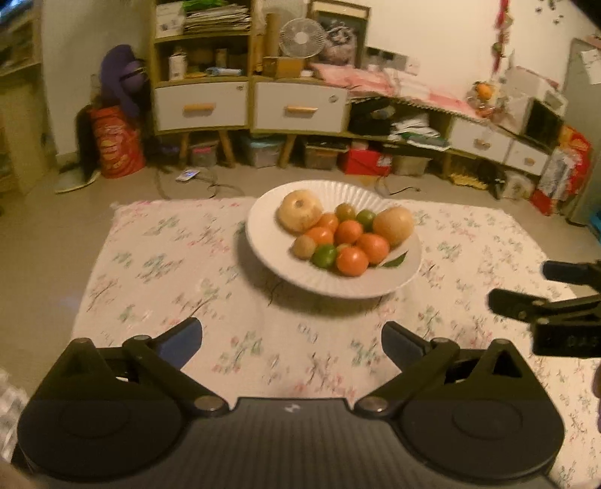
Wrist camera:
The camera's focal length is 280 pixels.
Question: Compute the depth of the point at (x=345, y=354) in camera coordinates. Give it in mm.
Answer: around 251 mm

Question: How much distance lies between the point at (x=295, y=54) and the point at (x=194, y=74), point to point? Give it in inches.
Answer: around 17 in

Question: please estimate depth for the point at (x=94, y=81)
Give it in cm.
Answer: around 82 cm

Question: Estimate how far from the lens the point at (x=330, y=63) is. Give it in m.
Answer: around 1.07 m

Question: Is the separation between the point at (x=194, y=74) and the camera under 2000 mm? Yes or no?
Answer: yes

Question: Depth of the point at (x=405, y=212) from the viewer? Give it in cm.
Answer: around 31 cm

